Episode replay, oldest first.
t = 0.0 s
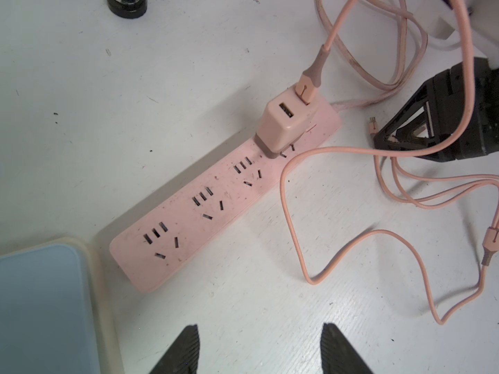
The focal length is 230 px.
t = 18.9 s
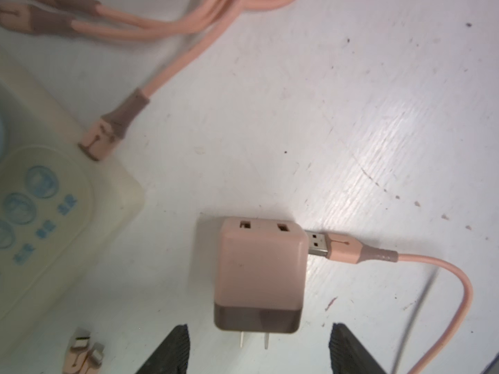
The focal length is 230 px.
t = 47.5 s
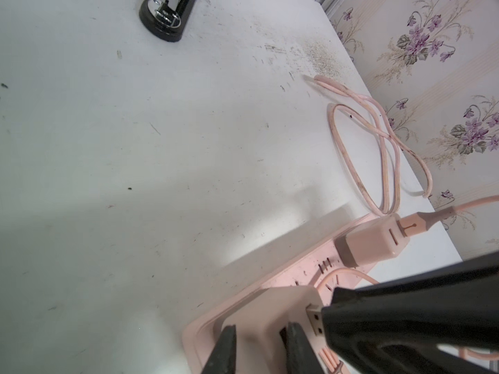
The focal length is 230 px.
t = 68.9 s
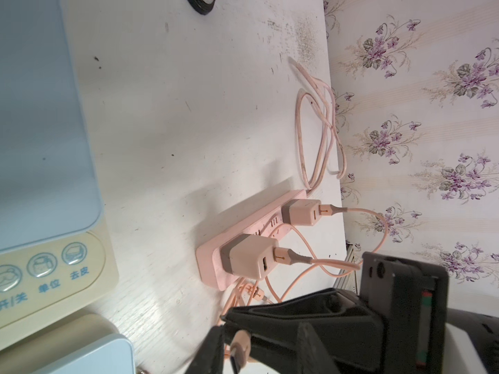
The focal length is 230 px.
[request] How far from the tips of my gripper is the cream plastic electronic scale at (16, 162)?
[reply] 13.7 cm
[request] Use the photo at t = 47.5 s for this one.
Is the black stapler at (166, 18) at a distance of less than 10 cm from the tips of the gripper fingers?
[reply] no
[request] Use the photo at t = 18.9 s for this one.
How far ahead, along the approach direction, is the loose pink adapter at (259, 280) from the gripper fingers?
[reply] 1.4 cm
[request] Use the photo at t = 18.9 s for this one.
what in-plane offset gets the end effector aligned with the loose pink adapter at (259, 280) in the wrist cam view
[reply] left: 0.2 cm, up: 1.5 cm
